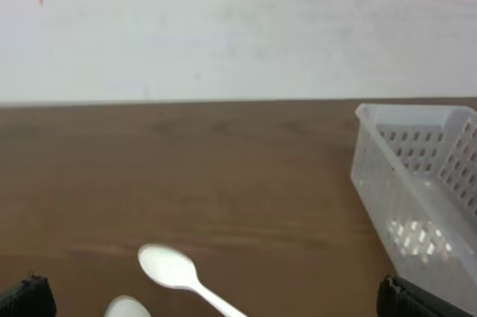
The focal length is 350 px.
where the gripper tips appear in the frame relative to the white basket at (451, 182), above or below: below
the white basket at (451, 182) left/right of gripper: right
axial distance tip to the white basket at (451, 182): 0.28 m
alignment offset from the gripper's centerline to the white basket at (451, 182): right 0.27 m; down 0.11 m
